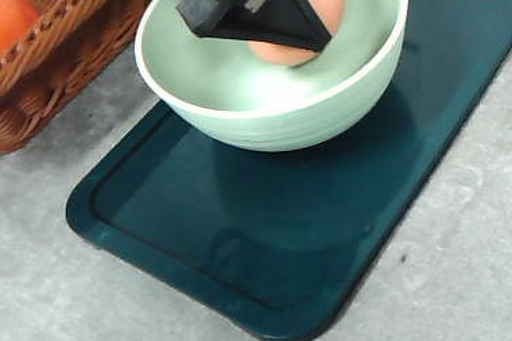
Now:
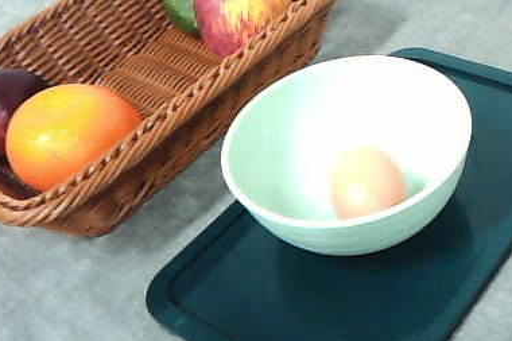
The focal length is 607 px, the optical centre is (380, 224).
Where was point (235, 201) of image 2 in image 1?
[156, 103]
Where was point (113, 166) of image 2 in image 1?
[11, 69]
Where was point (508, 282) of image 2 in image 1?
[450, 172]
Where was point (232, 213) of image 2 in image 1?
[154, 117]
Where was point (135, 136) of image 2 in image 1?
[32, 35]
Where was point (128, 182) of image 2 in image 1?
[32, 89]
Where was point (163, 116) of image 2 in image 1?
[62, 11]
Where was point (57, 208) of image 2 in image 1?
out of view
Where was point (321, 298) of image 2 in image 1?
[256, 201]
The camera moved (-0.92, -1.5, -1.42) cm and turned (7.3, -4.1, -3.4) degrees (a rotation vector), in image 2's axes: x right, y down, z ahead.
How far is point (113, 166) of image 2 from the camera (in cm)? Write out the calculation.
Same point in image 1: (11, 69)
Lens distortion: small
Without the rotation = (11, 69) rotated by (-7.3, 4.1, 3.4) degrees = (83, 135)
Shift in y = 135 − 166 = -31 px
Pixels from centre = 135 − 224 = -89 px
Depth = (focal length × move down − pixels from centre × move ahead) / shift = (607 × (-1.5) − (-89) × (-1.42)) / (-31) = (-910.5 − 126.38) / (-31) = -1036.88 / (-31) = 33.4 cm
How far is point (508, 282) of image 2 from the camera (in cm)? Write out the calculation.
Same point in image 1: (450, 172)
Lens distortion: small
Without the rotation = (450, 172) rotated by (-7.3, 4.1, 3.4) degrees = (495, 255)
Shift in y = 255 − 282 = -27 px
Pixels from centre = 255 − 224 = 31 px
Depth = (focal length × move down − pixels from centre × move ahead) / shift = (607 × (-1.5) − 31 × (-1.42)) / (-27) = (-910.5 − (-44.02)) / (-27) = -866.48 / (-27) = 32.1 cm
